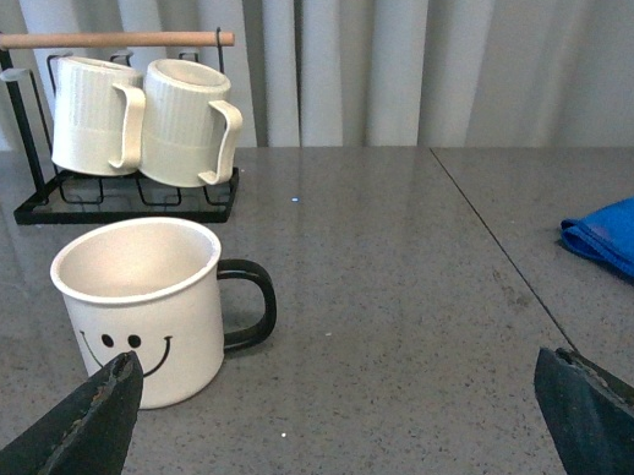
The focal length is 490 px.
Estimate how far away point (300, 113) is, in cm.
72.3
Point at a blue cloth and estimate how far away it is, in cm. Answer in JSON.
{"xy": [628, 235], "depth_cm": 42.5}
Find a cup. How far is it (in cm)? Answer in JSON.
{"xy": [143, 307], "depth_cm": 24.9}
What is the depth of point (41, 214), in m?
0.515
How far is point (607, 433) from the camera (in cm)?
8.0
